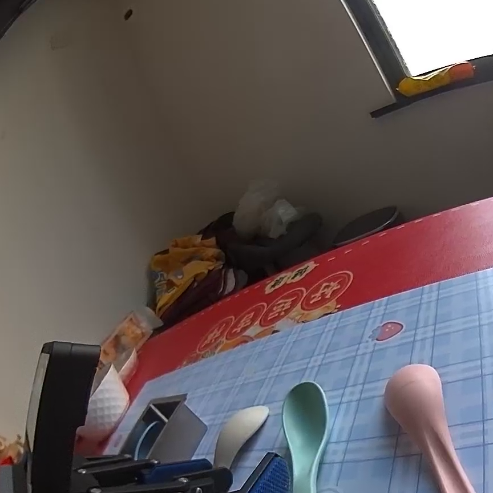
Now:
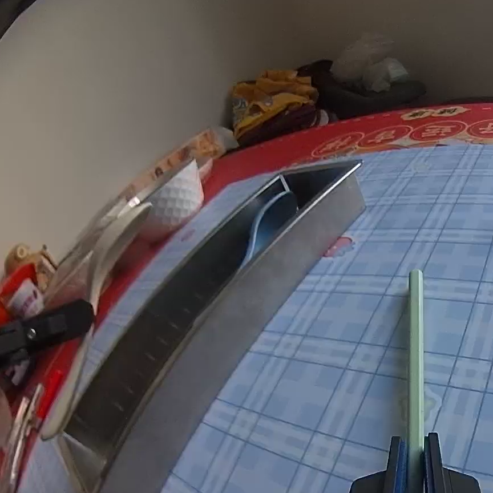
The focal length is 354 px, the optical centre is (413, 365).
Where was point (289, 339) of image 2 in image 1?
out of view
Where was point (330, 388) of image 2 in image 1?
out of view
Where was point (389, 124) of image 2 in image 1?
[253, 302]
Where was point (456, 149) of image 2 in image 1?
[282, 337]
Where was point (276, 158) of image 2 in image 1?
[176, 352]
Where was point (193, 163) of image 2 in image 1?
[109, 372]
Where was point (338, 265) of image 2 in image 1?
hidden
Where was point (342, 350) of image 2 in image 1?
out of view
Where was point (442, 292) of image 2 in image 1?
out of view
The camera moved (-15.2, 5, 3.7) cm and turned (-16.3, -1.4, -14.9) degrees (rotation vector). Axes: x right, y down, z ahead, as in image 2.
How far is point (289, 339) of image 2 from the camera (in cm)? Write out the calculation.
Same point in image 1: out of view, so can't triangulate
Estimated depth ≈ 18.9 cm
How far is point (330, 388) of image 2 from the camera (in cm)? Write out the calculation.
Same point in image 1: out of view, so can't triangulate
Estimated depth ≈ 16.3 cm
